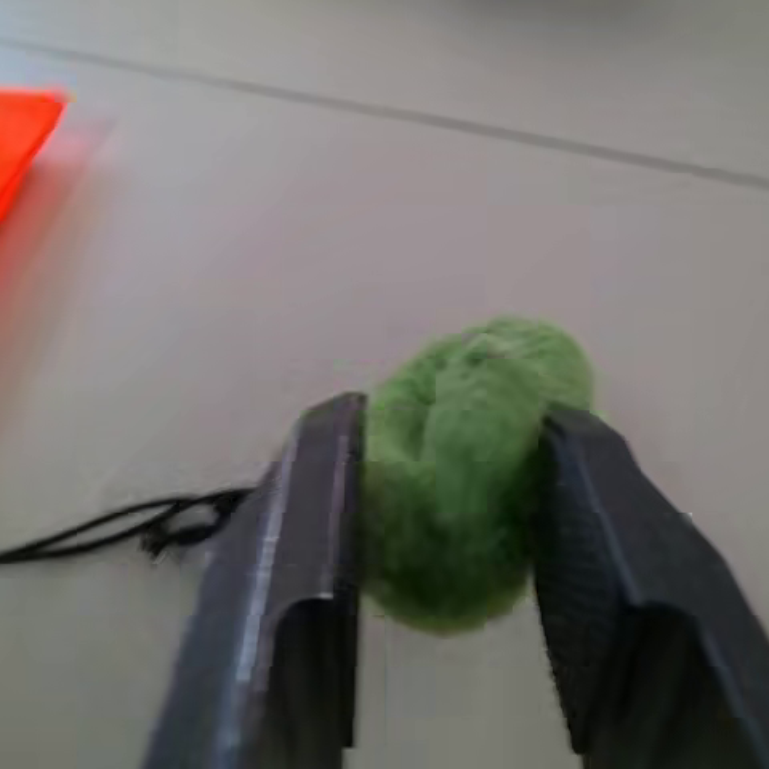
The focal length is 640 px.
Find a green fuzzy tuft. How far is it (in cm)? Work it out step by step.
Pixel: (454, 423)
Edge pixels: (367, 434), (536, 495)
Span in pixels = √((536 - 367)² + (495 - 434)²) = 180 px
Real span ≈ 2.4 cm
Distance = focal length × real span / span in pixels = 640 × 2.4 / 180 = 8.5 cm
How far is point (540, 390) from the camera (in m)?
0.088
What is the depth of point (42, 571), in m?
0.165
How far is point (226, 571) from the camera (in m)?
0.063
